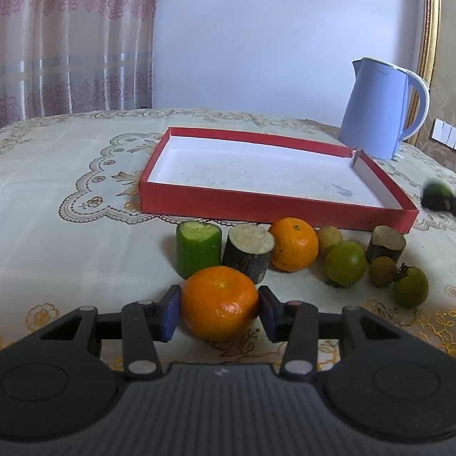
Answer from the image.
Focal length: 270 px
Q1. Teleop here, how wide is the orange so I can set the jaws?
a: 1.6 in
b: 0.9 in
A1. a

Q2. Distance from camera: which is greater, the blue kettle or the red box?
a: the red box
b: the blue kettle
A2. b

Q3. Taking depth into account, what's the distance between the patterned tablecloth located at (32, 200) and the dark cut cylinder located at (248, 255)?
a: 10.0 in
b: 6.9 in
A3. a

